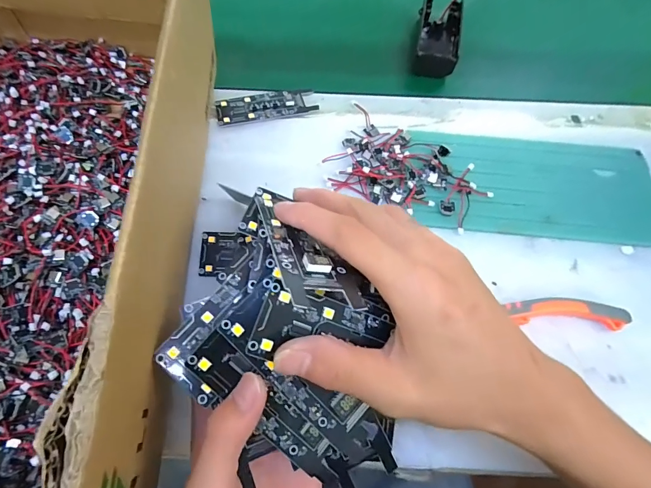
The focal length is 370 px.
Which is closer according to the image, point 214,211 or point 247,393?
point 247,393

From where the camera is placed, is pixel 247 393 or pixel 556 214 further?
pixel 556 214

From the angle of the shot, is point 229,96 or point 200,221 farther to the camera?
point 229,96

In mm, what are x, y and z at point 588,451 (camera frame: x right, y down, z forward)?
(122, 98, 187)

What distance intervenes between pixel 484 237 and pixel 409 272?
6.91 inches

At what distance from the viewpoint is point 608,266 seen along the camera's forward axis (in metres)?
0.340

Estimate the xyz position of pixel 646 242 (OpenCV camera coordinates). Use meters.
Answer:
(0.270, -0.001, 0.346)

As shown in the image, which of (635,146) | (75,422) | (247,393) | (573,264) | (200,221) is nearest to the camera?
(75,422)

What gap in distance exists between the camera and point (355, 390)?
0.170 m

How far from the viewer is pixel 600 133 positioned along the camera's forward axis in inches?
15.69

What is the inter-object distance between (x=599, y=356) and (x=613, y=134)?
0.747 ft

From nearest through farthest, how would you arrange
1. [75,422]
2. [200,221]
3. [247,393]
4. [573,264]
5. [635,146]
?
1. [75,422]
2. [247,393]
3. [200,221]
4. [573,264]
5. [635,146]

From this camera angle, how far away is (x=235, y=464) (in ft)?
0.563

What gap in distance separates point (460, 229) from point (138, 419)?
274 mm

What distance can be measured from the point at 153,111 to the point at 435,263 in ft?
0.498

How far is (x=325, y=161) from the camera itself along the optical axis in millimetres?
336

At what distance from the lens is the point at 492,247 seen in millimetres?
325

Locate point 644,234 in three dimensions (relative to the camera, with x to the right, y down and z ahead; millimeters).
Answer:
(270, -8, 348)

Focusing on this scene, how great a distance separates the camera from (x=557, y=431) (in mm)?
185

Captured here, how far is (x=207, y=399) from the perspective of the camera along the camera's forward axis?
0.177 m

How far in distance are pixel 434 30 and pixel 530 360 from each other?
15.75 inches

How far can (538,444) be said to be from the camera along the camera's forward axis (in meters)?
0.185
